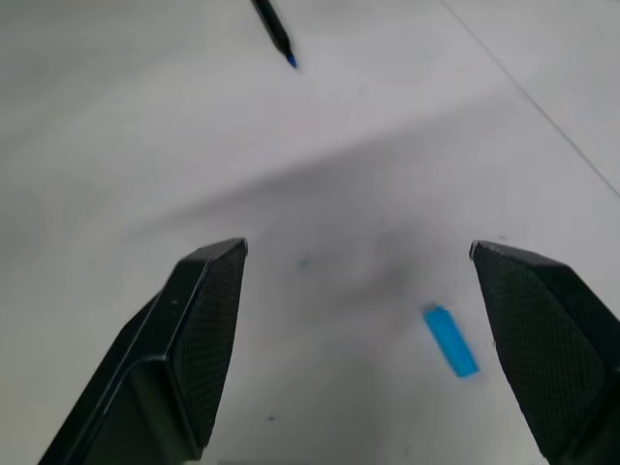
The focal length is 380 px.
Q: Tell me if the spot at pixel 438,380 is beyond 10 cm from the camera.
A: Yes
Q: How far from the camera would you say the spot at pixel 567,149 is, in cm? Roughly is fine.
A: 25 cm
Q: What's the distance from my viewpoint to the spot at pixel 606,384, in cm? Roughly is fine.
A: 6 cm
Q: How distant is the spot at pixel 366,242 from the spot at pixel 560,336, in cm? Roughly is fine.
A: 12 cm
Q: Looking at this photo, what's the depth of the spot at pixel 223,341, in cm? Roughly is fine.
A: 8 cm
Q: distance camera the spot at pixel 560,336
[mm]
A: 65 mm
